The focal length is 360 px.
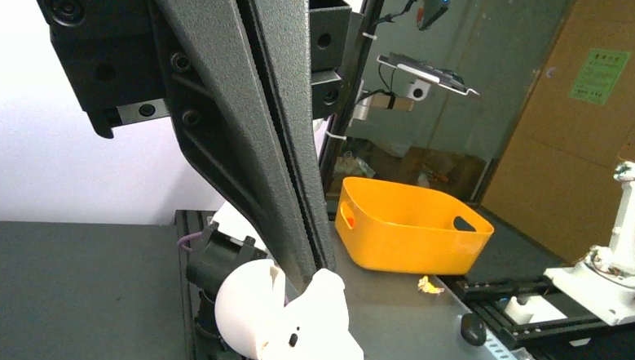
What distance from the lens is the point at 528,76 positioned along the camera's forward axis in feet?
11.10

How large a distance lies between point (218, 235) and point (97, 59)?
0.31 m

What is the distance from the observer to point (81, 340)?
409 millimetres

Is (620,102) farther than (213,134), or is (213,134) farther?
(620,102)

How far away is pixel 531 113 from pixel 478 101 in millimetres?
574

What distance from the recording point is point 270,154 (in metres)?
0.10

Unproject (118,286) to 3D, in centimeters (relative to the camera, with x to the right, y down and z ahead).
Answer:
(-28.6, 15.2, 50.1)

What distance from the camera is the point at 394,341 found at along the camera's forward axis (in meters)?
0.54

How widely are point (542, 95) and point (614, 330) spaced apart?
126.78 inches

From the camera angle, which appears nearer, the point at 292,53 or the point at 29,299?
the point at 292,53

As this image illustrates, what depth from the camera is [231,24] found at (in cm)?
9.1

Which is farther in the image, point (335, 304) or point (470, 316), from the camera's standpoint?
point (470, 316)

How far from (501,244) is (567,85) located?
1.57 meters

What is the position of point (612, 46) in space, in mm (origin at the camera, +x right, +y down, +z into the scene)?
(2373, -1077, 2866)

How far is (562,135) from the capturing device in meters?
3.18

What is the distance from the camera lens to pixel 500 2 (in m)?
2.94

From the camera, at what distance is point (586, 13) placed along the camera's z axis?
3.05 metres
